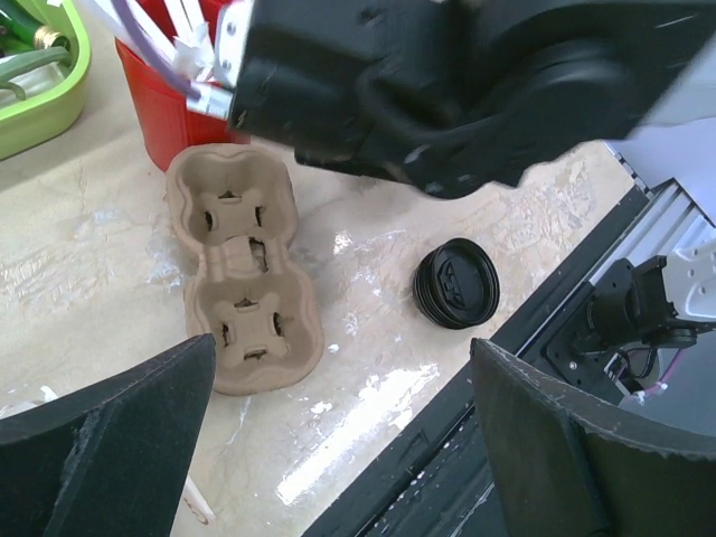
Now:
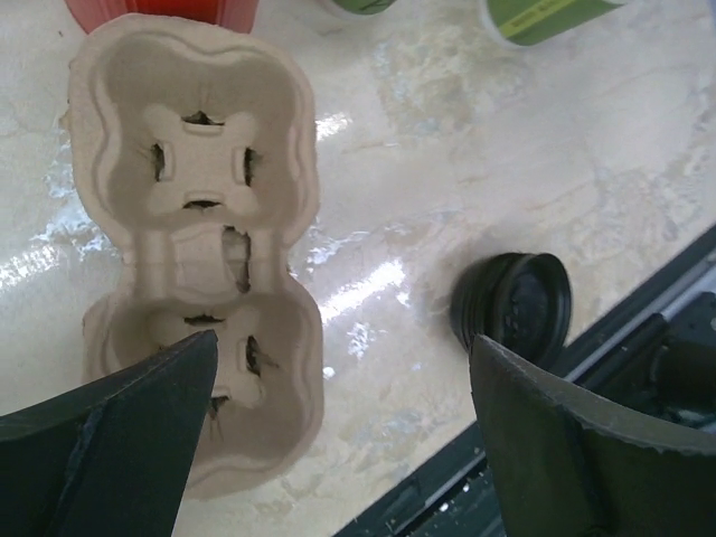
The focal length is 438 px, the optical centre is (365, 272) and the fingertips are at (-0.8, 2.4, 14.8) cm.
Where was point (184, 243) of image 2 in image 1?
[229, 246]
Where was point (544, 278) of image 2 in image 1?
[470, 258]
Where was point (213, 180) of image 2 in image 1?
[240, 226]
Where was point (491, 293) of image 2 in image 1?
[430, 269]
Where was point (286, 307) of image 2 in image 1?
[291, 280]
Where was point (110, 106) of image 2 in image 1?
[185, 188]
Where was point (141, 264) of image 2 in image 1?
[208, 262]
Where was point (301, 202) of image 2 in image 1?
[288, 219]
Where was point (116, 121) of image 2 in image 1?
[189, 194]
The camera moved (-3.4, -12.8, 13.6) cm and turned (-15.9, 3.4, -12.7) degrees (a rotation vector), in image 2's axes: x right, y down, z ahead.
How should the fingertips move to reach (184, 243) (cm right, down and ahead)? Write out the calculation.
In image 1: (229, 246)
Lens distortion: small
Corrected for the turn = (229, 246) rotated by (15.9, -3.4, 12.7) degrees = (214, 82)
Parallax in y = 82 - 243 = -161 px
Pixels from centre = 82 - 272 = -190 px
Depth = (focal length * move down - pixels from centre * move ahead) / parallax = (438 * (-12.8) - (-190) * 13.6) / (-161) = (-5606.4 - (-2584)) / (-161) = -3022.4 / (-161) = 18.8 cm
Right of the camera = (x - centre x) * depth / focal length = (184 - 365) * 18.8 / 438 = -7.8 cm
Down from the camera = (y - centre y) * depth / focal length = (243 - 272) * 18.8 / 438 = -1.2 cm
Offset = (right, down, depth) - fingertips = (-7.8, -1.2, 18.8) - (-0.8, 2.4, 14.8) = (-7.0, -3.6, 4.0) cm
Between the fingers? no
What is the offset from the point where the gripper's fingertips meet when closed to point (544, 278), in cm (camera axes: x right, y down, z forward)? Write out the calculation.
In image 1: (470, 258)
Lens distortion: small
Corrected for the turn = (470, 258) rotated by (15.9, -3.4, 12.7) degrees = (461, 156)
Parallax in y = 156 - 278 = -122 px
Pixels from centre = 156 - 272 = -116 px
Depth = (focal length * move down - pixels from centre * move ahead) / parallax = (438 * (-12.8) - (-116) * 13.6) / (-122) = (-5606.4 - (-1577.6)) / (-122) = -4028.8 / (-122) = 33.0 cm
Right of the camera = (x - centre x) * depth / focal length = (544 - 365) * 33.0 / 438 = 13.5 cm
Down from the camera = (y - centre y) * depth / focal length = (278 - 272) * 33.0 / 438 = 0.5 cm
Offset = (right, down, depth) - fingertips = (13.5, 0.5, 33.0) - (-0.8, 2.4, 14.8) = (14.3, -1.9, 18.2) cm
Between the fingers? no
